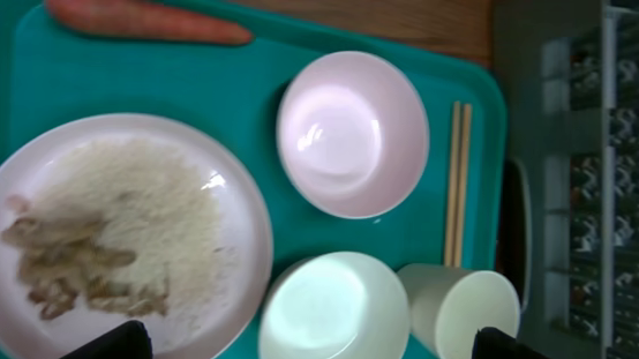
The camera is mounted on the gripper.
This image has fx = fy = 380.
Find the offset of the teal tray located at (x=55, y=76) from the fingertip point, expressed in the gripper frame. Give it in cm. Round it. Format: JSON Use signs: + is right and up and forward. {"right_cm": -17, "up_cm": 4, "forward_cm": 19}
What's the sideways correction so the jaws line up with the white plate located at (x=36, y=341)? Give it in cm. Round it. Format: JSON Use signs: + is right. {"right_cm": -18}
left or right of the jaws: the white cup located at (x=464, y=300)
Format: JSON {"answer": "right"}
